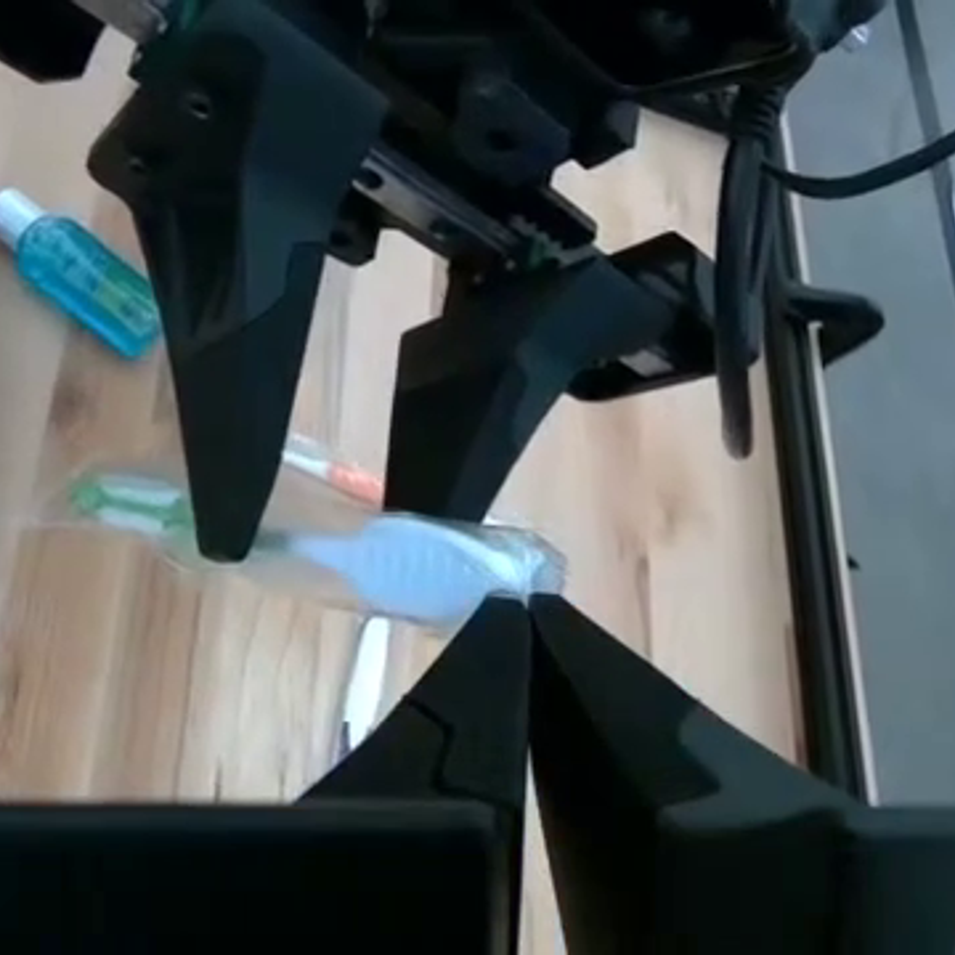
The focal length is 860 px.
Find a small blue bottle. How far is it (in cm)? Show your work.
Position in the image: (75, 269)
Opposite edges: (51, 298), (97, 240)
Apparent size = √((97 - 51)² + (298 - 240)²) = 74 px
Actual size ≈ 3.4 cm
Distance = focal length × actual size / apparent size = 860 × 3.4 / 74 = 39.5 cm
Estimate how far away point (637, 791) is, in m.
0.06
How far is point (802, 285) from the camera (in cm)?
54.5
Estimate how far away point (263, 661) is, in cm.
37.8
